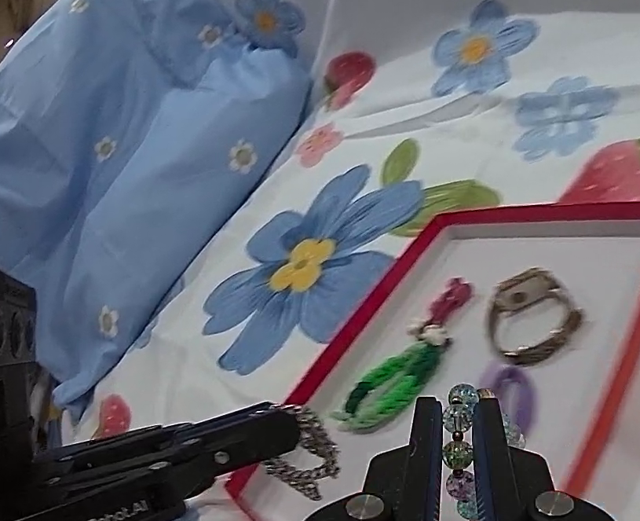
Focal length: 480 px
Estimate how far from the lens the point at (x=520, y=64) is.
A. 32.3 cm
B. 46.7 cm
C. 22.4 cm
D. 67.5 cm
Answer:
B. 46.7 cm
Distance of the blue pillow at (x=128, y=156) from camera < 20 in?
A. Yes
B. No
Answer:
B. No
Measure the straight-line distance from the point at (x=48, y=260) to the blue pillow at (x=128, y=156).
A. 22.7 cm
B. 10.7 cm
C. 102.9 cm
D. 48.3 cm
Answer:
A. 22.7 cm
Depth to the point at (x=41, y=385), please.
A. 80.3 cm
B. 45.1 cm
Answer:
A. 80.3 cm
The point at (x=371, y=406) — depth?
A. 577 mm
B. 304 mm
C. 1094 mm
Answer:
B. 304 mm
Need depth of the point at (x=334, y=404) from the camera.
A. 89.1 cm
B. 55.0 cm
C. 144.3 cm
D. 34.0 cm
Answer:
D. 34.0 cm
